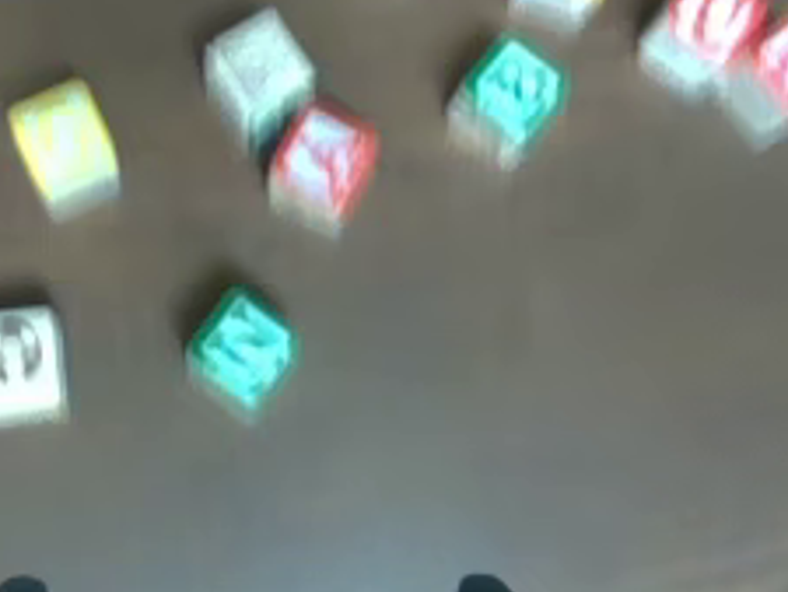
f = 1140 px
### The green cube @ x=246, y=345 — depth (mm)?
It's roughly 388 mm from the lens.

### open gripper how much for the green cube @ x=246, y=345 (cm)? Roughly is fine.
Something like 3 cm.

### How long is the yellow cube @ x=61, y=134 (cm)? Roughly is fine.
Looks like 4 cm.

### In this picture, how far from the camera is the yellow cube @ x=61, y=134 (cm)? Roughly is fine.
Estimated at 40 cm.

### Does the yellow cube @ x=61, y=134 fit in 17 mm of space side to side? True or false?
False.

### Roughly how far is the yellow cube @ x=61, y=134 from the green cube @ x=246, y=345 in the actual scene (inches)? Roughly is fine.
They're about 4 in apart.

